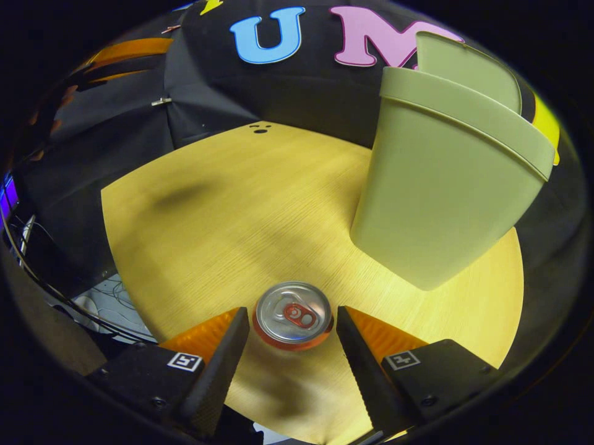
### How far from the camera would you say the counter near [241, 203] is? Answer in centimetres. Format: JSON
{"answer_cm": 35.6}

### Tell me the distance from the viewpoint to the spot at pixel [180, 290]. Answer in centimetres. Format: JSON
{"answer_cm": 21.9}

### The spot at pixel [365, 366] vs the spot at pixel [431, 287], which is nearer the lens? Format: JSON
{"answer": "spot at pixel [365, 366]"}

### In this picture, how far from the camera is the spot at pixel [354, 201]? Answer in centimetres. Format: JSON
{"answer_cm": 37.5}

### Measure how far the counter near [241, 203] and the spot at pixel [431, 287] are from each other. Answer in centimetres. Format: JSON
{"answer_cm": 35.5}

